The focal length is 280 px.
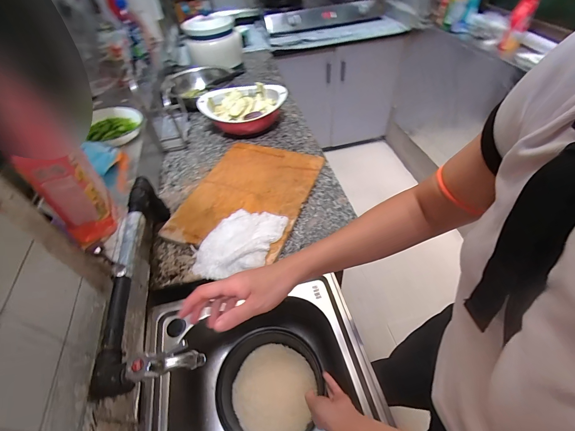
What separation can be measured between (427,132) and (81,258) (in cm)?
183.2

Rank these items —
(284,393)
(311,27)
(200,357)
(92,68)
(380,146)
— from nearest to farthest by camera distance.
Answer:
1. (200,357)
2. (284,393)
3. (92,68)
4. (311,27)
5. (380,146)

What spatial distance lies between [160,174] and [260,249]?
45.1cm

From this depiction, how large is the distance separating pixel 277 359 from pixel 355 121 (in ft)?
5.489

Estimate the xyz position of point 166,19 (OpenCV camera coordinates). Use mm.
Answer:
(-591, -956, 1372)

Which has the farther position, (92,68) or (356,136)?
(356,136)

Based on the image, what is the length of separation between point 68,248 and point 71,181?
0.120 meters

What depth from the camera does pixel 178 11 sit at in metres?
1.627

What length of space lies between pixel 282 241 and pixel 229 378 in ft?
1.038

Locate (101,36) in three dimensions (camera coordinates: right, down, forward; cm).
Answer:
(-55.0, -53.1, 83.5)

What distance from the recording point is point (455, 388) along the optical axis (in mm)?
330

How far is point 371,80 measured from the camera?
1.732m

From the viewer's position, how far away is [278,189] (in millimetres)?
728

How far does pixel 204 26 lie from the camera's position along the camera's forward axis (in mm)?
1130

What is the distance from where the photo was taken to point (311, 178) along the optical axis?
751mm

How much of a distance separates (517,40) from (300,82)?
943 millimetres

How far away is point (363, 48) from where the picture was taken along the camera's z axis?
163.0 cm

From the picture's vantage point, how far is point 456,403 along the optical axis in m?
0.326

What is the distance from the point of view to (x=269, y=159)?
32.16 inches

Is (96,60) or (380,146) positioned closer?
(96,60)

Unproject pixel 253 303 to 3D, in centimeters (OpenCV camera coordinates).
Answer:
(-3.9, 10.1, 32.4)

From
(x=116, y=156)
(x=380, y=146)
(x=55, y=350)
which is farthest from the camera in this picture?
(x=380, y=146)

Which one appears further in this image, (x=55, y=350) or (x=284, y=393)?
(x=284, y=393)
